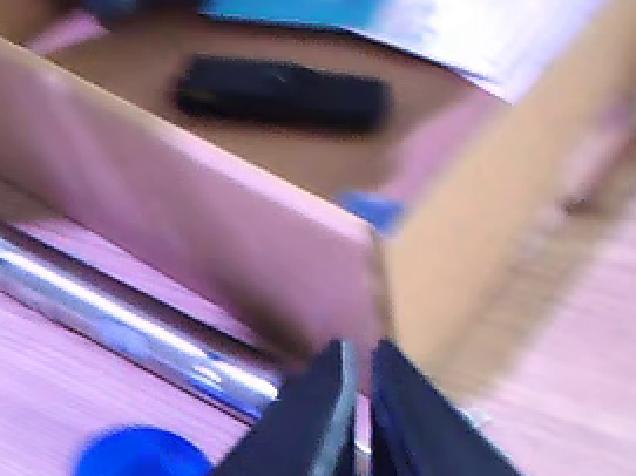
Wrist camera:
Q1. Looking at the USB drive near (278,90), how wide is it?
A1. 2 cm

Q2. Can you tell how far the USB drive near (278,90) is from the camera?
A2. 34 cm

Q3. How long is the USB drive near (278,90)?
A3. 7 cm

